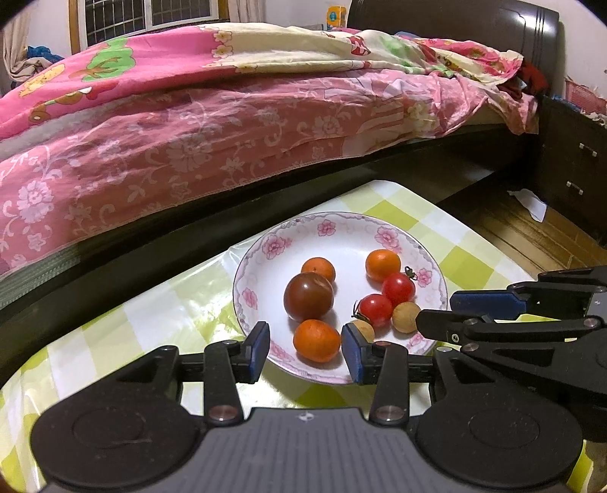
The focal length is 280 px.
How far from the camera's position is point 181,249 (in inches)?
10.69

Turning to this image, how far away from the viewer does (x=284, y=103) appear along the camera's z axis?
26.8 cm

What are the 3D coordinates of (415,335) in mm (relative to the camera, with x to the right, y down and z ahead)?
(89, 59, 211)

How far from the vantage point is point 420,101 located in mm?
370

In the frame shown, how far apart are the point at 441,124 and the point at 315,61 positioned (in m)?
0.25

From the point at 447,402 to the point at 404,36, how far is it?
1.65 m

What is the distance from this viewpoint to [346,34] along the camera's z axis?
381 millimetres

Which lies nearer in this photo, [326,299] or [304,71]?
[326,299]

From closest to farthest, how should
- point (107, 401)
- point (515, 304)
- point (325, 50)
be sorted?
point (107, 401) → point (515, 304) → point (325, 50)

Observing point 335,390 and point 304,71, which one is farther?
point 304,71

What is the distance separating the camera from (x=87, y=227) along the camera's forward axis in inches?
8.00

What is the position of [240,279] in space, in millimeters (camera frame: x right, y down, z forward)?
(-56, 15, 240)

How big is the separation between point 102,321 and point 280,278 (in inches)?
7.49

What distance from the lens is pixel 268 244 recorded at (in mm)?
273

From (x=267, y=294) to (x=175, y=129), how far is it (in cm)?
17.9

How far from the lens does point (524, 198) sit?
949mm

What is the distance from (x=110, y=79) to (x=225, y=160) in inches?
6.23

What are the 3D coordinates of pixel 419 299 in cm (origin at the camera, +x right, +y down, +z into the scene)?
(10.3, 3.4, 23.8)

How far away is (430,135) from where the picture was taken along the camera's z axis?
41.6 centimetres

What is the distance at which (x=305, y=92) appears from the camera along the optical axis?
28.3 cm

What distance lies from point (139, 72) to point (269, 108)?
0.530 ft

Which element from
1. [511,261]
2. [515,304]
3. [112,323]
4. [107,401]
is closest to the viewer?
[107,401]

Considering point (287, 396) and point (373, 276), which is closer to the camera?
point (287, 396)
